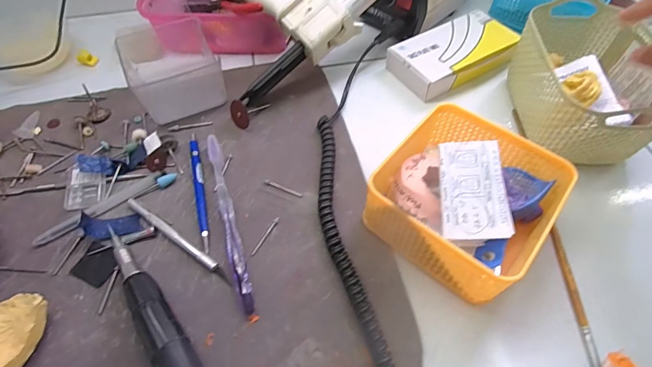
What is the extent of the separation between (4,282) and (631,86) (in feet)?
2.053

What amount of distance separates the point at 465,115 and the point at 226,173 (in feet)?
0.785

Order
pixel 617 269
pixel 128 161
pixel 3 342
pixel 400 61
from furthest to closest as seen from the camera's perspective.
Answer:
1. pixel 400 61
2. pixel 128 161
3. pixel 617 269
4. pixel 3 342

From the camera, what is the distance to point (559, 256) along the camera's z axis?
321mm

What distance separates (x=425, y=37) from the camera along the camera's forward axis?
0.459 metres

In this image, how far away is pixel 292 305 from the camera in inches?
11.93

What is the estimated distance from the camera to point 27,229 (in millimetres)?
342

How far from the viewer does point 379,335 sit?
278 mm

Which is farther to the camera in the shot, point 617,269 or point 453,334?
point 617,269

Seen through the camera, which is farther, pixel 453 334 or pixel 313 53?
pixel 313 53

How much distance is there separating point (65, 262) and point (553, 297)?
0.420 meters

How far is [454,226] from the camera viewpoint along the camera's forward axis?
293 millimetres

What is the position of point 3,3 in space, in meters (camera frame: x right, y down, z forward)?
(-0.544, -0.304, 0.622)

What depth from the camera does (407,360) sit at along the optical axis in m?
0.279

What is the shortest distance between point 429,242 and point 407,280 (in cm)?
4.8

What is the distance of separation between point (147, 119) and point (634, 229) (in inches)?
20.16

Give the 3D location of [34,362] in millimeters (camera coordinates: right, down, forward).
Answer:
(-221, 135, 278)

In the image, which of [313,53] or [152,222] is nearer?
[152,222]

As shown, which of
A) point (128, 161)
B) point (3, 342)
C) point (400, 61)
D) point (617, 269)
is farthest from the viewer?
point (400, 61)

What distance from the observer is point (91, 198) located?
0.357 metres

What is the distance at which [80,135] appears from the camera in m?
0.405

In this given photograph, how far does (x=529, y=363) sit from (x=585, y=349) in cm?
4.4

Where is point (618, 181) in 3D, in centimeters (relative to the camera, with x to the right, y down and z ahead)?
(29.3, -0.2, 36.9)
